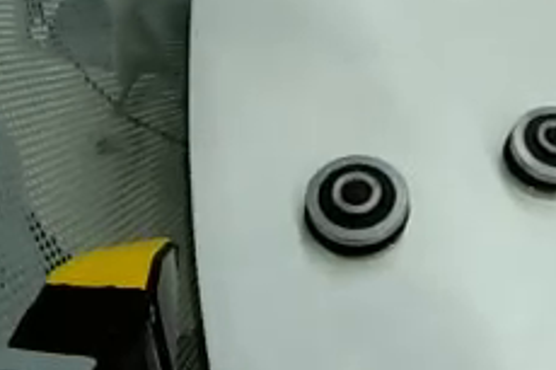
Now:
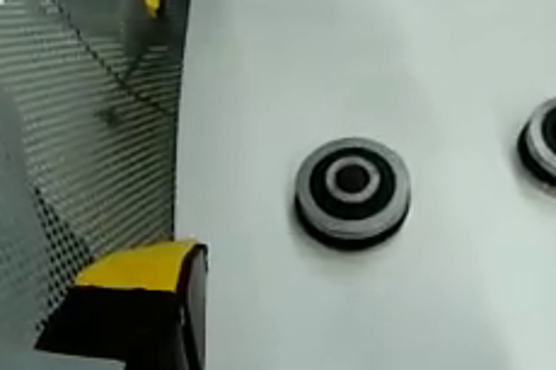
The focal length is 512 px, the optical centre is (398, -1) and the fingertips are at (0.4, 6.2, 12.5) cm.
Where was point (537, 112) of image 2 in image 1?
[520, 122]
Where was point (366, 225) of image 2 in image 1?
[371, 232]
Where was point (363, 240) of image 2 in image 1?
[369, 246]
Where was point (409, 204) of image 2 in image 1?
[408, 212]
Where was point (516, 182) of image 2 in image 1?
[503, 187]
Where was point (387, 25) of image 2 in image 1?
[376, 44]
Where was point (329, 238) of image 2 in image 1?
[338, 246]
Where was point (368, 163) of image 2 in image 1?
[370, 177]
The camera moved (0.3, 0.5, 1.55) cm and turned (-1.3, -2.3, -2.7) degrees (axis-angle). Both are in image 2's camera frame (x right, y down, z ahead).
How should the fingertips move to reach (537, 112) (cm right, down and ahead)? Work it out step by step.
In image 1: (520, 122)
Lens distortion: small
Corrected for the turn = (520, 122) rotated by (1.3, 2.3, 2.7) degrees = (536, 117)
Shift in y = 117 - 112 = 5 px, too small to triangulate
Estimated depth ≈ 20.3 cm
Right of the camera ≈ 5.8 cm
Down from the camera ≈ 4.7 cm
Offset = (right, down, depth) - fingertips = (5.8, 4.7, 20.3) - (0.4, 6.2, 12.5) = (5.4, -1.5, 7.8) cm
Between the fingers? no
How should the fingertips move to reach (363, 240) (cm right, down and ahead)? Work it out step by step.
In image 1: (369, 246)
Lens distortion: too large to triangulate
Estimated depth ≈ 16.3 cm
Right of the camera ≈ -1.2 cm
Down from the camera ≈ 8.3 cm
Offset = (right, down, depth) - fingertips = (-1.2, 8.3, 16.3) - (0.4, 6.2, 12.5) = (-1.6, 2.1, 3.8) cm
Between the fingers? no
